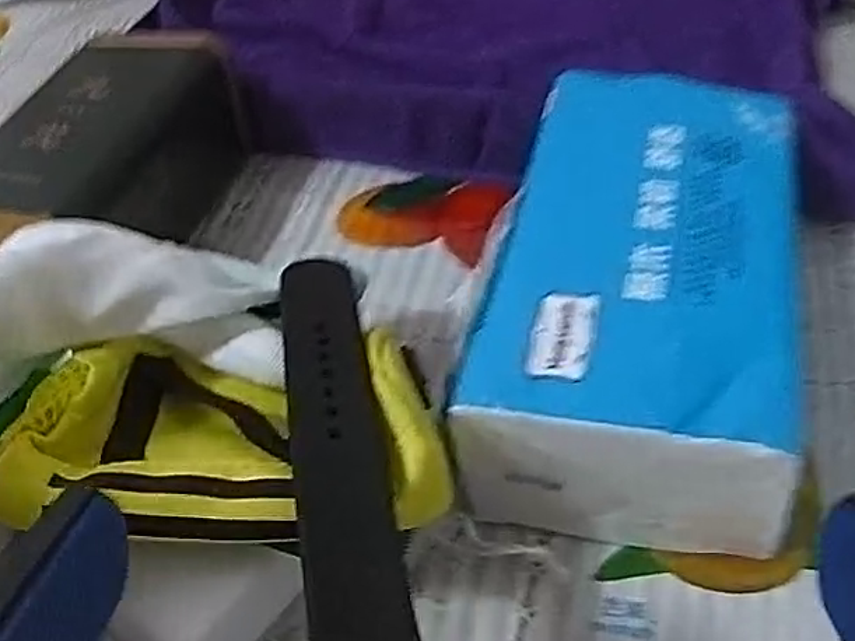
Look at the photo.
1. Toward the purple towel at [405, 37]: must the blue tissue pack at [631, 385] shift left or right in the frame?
left
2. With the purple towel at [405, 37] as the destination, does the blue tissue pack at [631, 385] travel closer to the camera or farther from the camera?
farther
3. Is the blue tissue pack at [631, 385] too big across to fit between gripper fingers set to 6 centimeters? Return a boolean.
true
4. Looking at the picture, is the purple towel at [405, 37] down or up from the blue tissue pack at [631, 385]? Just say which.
up
